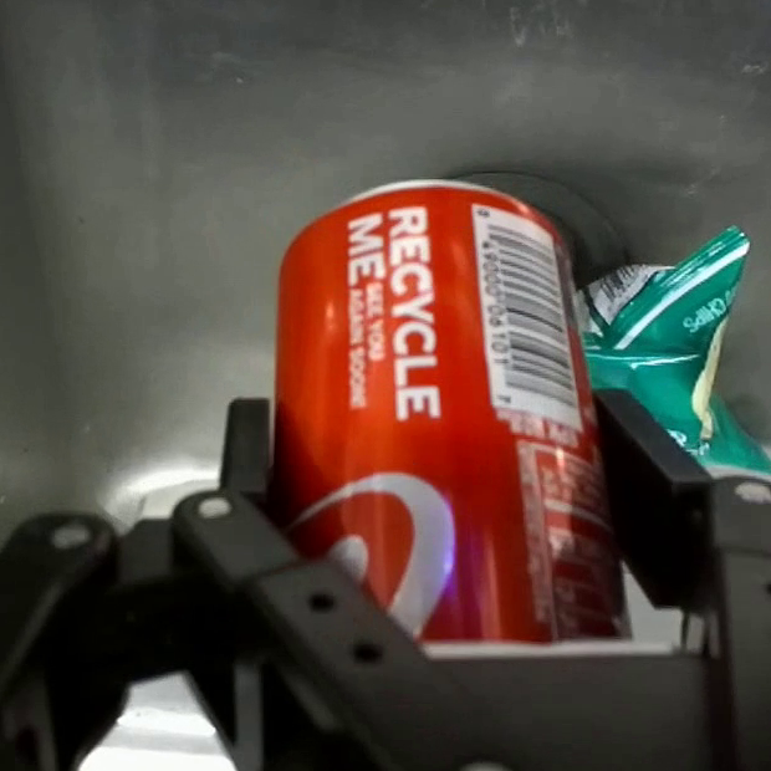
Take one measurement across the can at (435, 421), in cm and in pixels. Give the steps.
Real size ≈ 5.2 cm
Edges: (274, 448), (589, 396)
Size in the image = √((589 - 274)² + (448 - 396)²) = 319 px
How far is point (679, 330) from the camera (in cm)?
31.0
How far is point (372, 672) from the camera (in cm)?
8.2
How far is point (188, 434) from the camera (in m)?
0.42
